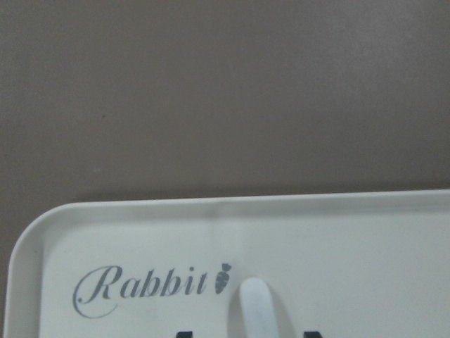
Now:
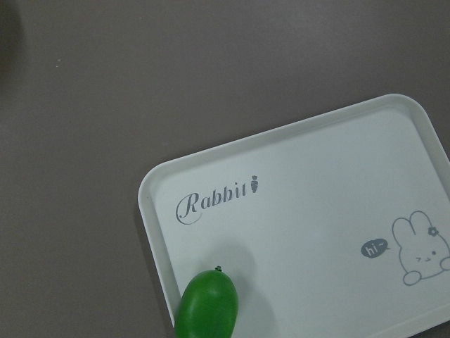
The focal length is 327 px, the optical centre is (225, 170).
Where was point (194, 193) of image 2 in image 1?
[115, 267]
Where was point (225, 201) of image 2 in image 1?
[163, 295]
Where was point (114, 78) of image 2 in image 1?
[58, 45]
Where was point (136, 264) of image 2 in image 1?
out of view
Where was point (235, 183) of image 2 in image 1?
[191, 268]
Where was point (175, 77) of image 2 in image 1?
[150, 68]
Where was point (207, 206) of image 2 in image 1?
[130, 295]
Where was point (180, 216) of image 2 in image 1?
[79, 300]
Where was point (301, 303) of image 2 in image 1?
out of view
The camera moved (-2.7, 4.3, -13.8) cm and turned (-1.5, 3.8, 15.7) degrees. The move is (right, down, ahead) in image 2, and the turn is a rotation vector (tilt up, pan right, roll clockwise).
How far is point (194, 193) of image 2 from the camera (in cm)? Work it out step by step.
In image 1: (115, 267)
Lens distortion: small
With the camera's turn undone = (115, 267) rotated by (1.5, -3.8, -15.7) degrees = (122, 289)
Shift in y = 289 − 193 = 96 px
Pixels from centre = 289 − 170 = 119 px
Depth = (focal length × move down − pixels from centre × move ahead) / shift = (327 × 4.3 − 119 × (-13.8)) / 96 = (1406.1 − (-1642.2)) / 96 = 3048.3 / 96 = 31.8 cm
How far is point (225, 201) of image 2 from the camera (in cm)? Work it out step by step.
In image 1: (163, 295)
Lens distortion: small
With the camera's turn undone = (163, 295) rotated by (1.5, -3.8, -15.7) degrees = (177, 302)
Shift in y = 302 − 201 = 101 px
Pixels from centre = 302 − 170 = 132 px
Depth = (focal length × move down − pixels from centre × move ahead) / shift = (327 × 4.3 − 132 × (-13.8)) / 101 = (1406.1 − (-1821.6)) / 101 = 3227.7 / 101 = 32.0 cm
